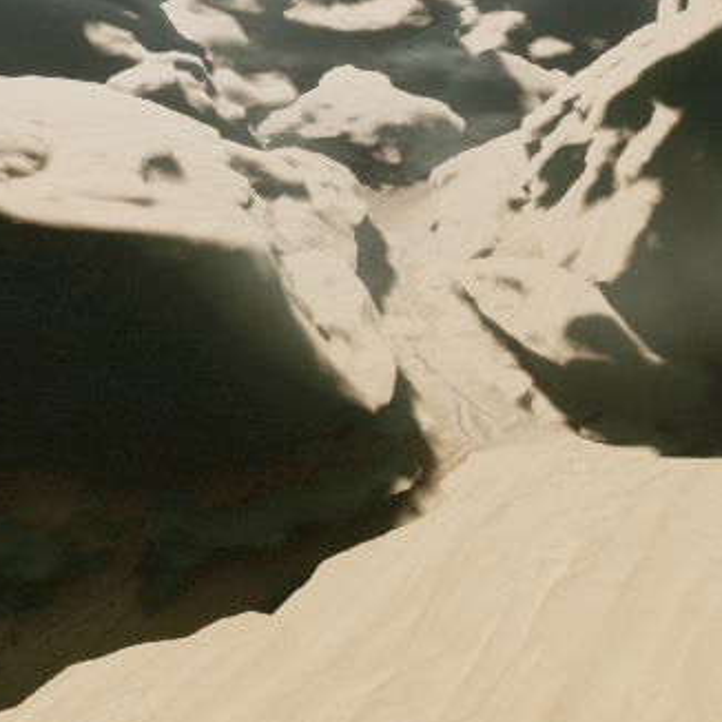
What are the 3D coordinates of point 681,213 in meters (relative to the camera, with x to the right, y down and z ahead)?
(14.31, -6.52, 29.34)

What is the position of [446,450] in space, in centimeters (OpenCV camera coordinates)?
(383, 355, 3114)

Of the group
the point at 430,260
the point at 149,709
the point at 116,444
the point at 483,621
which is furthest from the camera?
the point at 430,260

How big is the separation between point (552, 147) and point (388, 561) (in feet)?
103

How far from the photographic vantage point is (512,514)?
1267cm

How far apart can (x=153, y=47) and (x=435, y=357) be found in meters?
37.9

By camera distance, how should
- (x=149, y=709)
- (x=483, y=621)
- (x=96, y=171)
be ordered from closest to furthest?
1. (x=483, y=621)
2. (x=149, y=709)
3. (x=96, y=171)

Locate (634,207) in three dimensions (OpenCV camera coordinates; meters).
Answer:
(12.82, -7.16, 30.97)

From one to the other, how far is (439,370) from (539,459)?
2245cm

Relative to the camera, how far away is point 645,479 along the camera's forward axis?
12788mm

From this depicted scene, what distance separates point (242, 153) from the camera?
43.6 meters

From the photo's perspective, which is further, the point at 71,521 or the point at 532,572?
the point at 71,521

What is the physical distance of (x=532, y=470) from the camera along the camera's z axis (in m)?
14.2

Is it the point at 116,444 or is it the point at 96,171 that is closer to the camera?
the point at 116,444

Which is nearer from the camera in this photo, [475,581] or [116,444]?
[475,581]

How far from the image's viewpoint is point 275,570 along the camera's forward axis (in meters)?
26.3

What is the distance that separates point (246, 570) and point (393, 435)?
763 centimetres

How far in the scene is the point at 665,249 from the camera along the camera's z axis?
30.3m

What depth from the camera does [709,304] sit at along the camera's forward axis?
29.9 metres

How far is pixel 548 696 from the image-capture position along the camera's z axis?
29.8 ft

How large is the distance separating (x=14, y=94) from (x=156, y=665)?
29808 mm

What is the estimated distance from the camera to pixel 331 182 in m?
47.7

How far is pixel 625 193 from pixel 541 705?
27.8 metres
